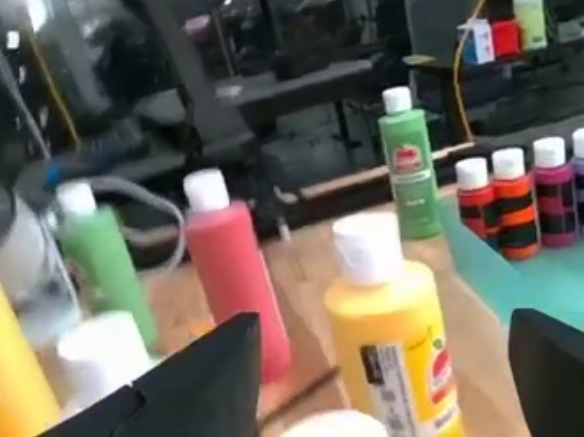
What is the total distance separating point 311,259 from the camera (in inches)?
25.75

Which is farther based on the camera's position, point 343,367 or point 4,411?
point 4,411

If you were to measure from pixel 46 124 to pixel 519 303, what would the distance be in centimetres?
396.2

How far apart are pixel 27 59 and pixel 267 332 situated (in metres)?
3.88

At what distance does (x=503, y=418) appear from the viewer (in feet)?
1.10

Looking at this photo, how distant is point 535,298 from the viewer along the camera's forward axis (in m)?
0.37

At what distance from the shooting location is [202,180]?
1.342 ft

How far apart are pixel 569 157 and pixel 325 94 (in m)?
0.76

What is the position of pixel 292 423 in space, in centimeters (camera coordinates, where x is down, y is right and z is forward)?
(13.9, 0.1, 38.5)

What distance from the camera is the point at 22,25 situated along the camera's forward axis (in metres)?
3.73

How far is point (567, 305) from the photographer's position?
42.5 centimetres

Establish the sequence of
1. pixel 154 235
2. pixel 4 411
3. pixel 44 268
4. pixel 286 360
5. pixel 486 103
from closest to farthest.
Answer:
pixel 4 411
pixel 286 360
pixel 44 268
pixel 154 235
pixel 486 103

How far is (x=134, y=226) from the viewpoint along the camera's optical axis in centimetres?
91.5

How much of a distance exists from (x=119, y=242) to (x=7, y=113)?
375.4 cm

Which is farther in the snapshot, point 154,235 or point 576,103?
point 576,103

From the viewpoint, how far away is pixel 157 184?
1.14 meters

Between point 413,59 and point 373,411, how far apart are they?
310.9 centimetres

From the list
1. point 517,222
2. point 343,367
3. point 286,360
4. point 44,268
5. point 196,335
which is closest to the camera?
point 343,367

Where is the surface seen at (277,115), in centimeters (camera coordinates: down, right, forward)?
(-21.4, -2.6, 120.4)

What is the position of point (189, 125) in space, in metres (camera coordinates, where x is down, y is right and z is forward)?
(-0.113, -0.124, 0.718)

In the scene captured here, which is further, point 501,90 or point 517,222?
point 501,90

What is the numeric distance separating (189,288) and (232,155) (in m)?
0.17

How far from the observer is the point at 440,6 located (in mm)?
3380
